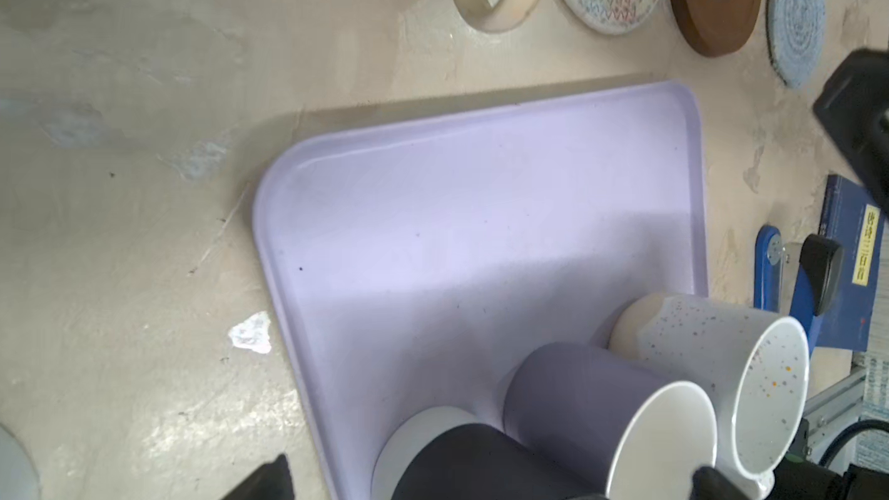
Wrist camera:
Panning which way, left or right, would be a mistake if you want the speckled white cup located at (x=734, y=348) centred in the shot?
left
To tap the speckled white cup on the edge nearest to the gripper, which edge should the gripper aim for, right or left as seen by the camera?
left
